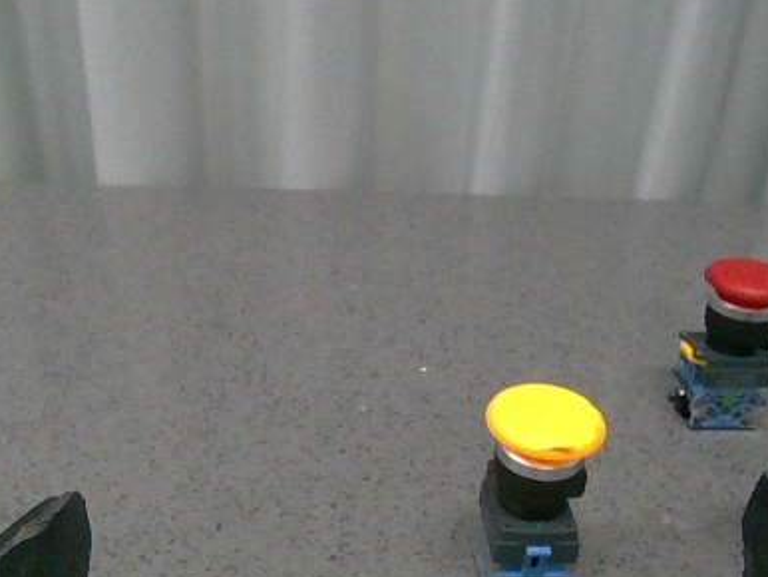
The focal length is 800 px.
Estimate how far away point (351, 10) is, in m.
0.62
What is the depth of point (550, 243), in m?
0.59
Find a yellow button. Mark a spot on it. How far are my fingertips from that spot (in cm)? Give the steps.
Where the fingertips would meet: at (399, 511), depth ≈ 10.2 cm
Yellow button: at (544, 422), depth ≈ 26.1 cm
Ahead = object depth - fingertip depth = 26.1 - 10.2 = 15.9 cm
Right of the fingertips ≈ 6.2 cm
Down from the fingertips ≈ 0.4 cm
Distance = sqrt(ahead^2 + right^2 + down^2) = sqrt(15.9^2 + 6.2^2 + 0.4^2) = 17.1 cm
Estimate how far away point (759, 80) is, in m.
0.64
